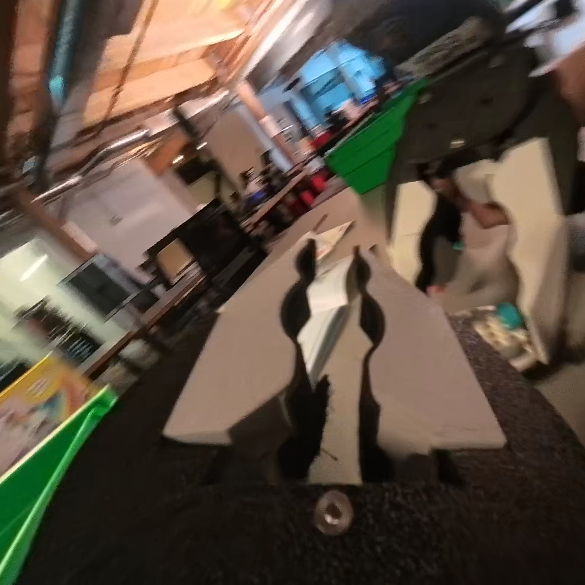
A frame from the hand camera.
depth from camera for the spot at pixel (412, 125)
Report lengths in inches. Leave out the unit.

7.5

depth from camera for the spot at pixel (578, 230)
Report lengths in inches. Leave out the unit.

7.4

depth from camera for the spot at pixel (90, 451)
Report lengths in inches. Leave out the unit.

2.6

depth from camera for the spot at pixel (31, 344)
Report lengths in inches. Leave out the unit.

215.2

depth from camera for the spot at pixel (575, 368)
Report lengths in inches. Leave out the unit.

5.2

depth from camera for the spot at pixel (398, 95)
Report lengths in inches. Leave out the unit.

25.2

